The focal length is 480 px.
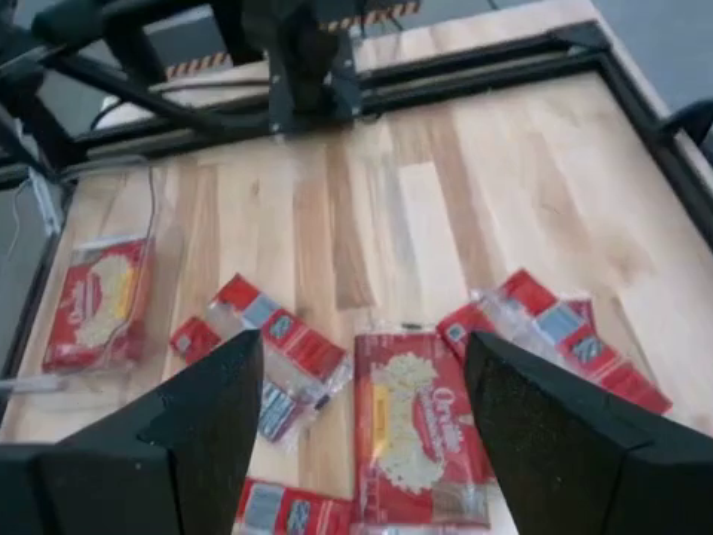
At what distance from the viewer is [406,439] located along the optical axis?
400 mm

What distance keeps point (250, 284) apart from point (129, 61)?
5.064 ft

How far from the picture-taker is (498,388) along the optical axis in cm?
9.0

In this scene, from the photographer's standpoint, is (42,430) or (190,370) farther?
(42,430)

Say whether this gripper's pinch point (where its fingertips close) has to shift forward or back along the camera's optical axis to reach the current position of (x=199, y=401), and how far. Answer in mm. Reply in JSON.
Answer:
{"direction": "back", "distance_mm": 41}

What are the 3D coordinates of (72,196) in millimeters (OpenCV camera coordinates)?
(-403, -100, 649)

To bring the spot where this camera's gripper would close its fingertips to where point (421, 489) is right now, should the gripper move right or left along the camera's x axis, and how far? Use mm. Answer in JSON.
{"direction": "right", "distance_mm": 48}

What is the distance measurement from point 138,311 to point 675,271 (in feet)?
1.739

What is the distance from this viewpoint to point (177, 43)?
6.801 ft

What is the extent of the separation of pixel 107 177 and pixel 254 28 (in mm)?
302

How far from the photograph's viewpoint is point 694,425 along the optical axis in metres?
0.389

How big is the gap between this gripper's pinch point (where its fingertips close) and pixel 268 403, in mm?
348

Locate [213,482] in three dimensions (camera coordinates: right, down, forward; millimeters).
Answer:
(-22, 32, 70)

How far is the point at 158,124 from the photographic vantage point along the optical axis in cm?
67.3

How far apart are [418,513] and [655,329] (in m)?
0.260

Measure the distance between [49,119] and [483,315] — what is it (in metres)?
0.596

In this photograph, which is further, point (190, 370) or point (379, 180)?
point (379, 180)

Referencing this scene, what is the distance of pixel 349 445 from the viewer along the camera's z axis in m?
0.413

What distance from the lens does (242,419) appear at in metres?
0.086

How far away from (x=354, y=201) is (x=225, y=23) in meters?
0.570

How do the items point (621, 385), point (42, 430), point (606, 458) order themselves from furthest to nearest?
point (42, 430) → point (621, 385) → point (606, 458)

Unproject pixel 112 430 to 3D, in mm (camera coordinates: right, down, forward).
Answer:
(-32, 21, 60)

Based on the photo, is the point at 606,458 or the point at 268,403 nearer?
the point at 606,458

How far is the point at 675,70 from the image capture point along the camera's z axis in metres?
1.845

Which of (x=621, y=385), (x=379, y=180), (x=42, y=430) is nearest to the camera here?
(x=621, y=385)

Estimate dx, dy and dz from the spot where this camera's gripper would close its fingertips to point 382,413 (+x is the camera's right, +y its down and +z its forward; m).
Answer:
(0.019, 0.107, 0.304)

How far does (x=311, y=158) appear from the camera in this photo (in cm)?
61.8
